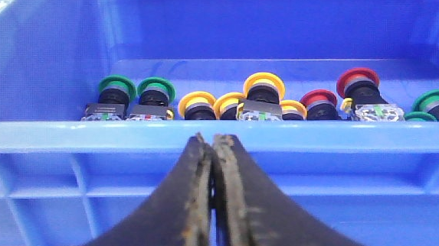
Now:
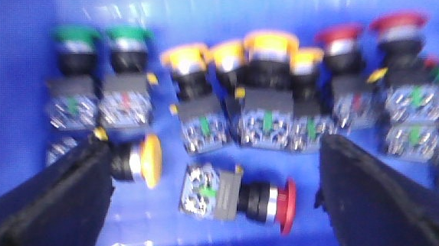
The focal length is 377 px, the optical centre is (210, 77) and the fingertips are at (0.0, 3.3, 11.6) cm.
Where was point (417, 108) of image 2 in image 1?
[381, 116]
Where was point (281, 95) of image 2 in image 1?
[273, 105]
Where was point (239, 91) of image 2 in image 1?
[240, 105]
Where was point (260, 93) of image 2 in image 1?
[256, 103]
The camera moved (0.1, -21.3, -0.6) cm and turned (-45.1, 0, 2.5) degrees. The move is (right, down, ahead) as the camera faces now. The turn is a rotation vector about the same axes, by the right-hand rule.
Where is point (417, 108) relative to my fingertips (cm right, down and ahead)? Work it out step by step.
In image 1: (381, 116)
Lens distortion: small
Corrected for the turn = (381, 116) rotated by (45.1, 0, -2.5) degrees = (425, -242)
Disparity in y = -242 - 108 = -350 px
Pixels from centre = -242 - 77 = -319 px
Depth = (focal length * move down - pixels from centre * move ahead) / disparity = (377 * (-21.3) - (-319) * (-0.6)) / (-350) = (-8030.1 - 191.4) / (-350) = -8221.5 / (-350) = 23.5 cm
Right of the camera = (x - centre x) * depth / focal length = (417 - 210) * 23.5 / 377 = 12.9 cm
Down from the camera = (y - centre y) * depth / focal length = (108 - 77) * 23.5 / 377 = 1.9 cm
Offset = (right, down, depth) - fingertips = (12.9, 1.9, 23.5) - (0.0, 3.3, 11.6) = (12.9, -1.4, 11.9) cm
If I closed now, would that point be between the fingertips? no
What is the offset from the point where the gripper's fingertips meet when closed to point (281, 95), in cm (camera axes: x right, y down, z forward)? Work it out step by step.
In image 1: (273, 105)
Lens distortion: small
Corrected for the turn = (273, 105) rotated by (45.1, 0, -2.5) degrees = (287, -253)
Disparity in y = -253 - 95 = -348 px
Pixels from centre = -253 - 77 = -330 px
Depth = (focal length * move down - pixels from centre * move ahead) / disparity = (377 * (-21.3) - (-330) * (-0.6)) / (-348) = (-8030.1 - 198) / (-348) = -8228.1 / (-348) = 23.6 cm
Right of the camera = (x - centre x) * depth / focal length = (281 - 210) * 23.6 / 377 = 4.4 cm
Down from the camera = (y - centre y) * depth / focal length = (95 - 77) * 23.6 / 377 = 1.1 cm
Offset = (right, down, depth) - fingertips = (4.4, 1.1, 23.6) - (0.0, 3.3, 11.6) = (4.4, -2.2, 12.0) cm
If I closed now, would that point be between the fingertips? no
